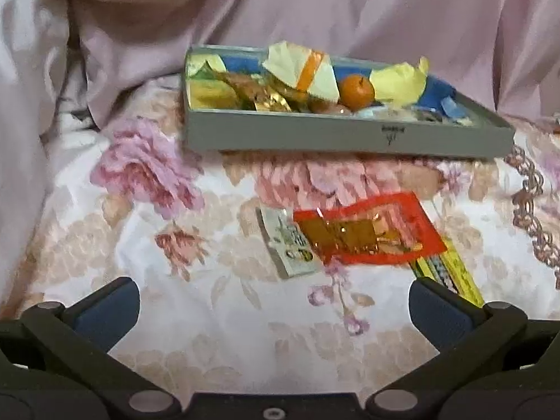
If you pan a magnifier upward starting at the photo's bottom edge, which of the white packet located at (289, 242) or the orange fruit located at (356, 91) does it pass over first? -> The white packet.
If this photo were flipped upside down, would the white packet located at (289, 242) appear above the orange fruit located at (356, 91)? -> Yes.
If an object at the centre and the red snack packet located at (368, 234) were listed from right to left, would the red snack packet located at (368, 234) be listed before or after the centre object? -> Before.
